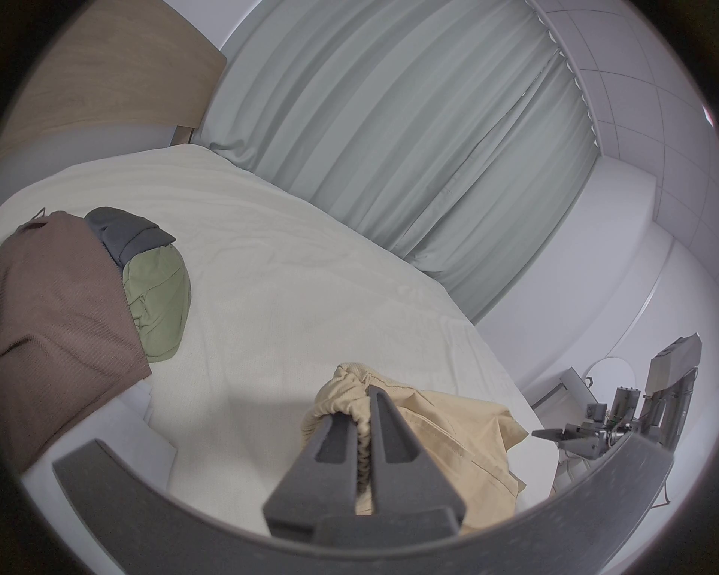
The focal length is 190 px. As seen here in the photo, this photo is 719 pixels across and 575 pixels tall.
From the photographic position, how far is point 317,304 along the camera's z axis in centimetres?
38.0

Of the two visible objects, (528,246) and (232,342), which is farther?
(528,246)

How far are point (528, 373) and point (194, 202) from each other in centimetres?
246.1

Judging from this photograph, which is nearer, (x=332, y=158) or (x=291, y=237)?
(x=291, y=237)

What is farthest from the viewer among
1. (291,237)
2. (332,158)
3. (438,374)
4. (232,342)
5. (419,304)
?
(332,158)

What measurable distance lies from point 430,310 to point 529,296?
1560 mm

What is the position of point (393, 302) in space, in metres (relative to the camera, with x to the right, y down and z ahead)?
(0.108, 0.046, 0.622)

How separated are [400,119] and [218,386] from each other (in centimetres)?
127.0

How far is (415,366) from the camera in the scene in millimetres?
412

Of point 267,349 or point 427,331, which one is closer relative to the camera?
point 267,349

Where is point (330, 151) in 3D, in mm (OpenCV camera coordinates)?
(-155, -717, 887)

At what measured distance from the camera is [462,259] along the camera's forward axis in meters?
1.459

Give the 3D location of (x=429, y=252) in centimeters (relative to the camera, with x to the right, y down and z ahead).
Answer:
(51.7, -26.3, 137.4)

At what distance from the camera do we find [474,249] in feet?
4.644

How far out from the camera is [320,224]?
83.3cm

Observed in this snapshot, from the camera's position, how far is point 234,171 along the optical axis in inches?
26.75

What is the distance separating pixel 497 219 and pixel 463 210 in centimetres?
35.3

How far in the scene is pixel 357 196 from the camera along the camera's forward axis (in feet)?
3.521

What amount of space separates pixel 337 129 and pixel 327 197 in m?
0.373

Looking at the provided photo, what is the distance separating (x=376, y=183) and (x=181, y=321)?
1124mm

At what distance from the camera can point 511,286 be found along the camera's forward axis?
1705 millimetres

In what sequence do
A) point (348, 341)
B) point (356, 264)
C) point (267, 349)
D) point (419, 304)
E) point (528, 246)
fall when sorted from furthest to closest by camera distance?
point (528, 246), point (419, 304), point (356, 264), point (348, 341), point (267, 349)

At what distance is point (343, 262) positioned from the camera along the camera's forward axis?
634 mm
